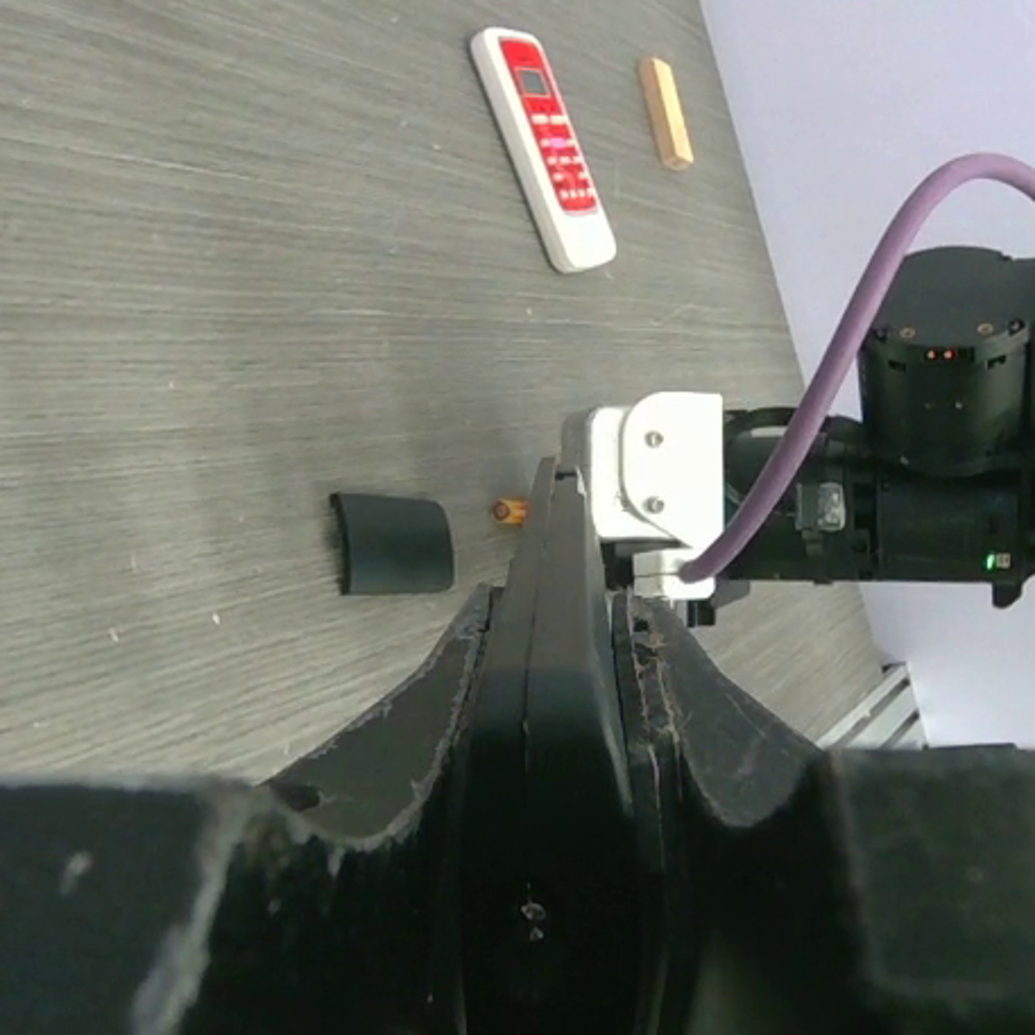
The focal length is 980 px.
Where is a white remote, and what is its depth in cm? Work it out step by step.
Pixel: (510, 60)
Opposite edges: (498, 27), (589, 269)
Size in pixels = √((589 − 498)² + (269 − 27)²) = 259 px
Real size ≈ 13.6 cm
Distance from the camera = focal length × real size ÷ size in pixels = 980 × 13.6 ÷ 259 = 51.5 cm
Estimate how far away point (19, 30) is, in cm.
30.8
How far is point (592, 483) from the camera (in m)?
0.295
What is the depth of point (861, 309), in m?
0.301
